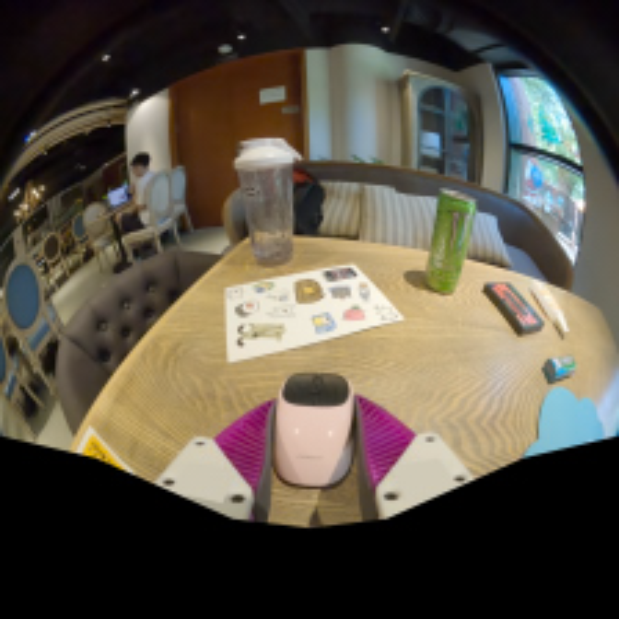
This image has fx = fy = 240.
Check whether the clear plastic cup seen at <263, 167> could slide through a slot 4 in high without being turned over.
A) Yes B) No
B
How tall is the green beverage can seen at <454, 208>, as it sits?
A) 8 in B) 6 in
B
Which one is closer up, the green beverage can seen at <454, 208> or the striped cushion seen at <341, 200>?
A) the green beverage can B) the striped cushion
A
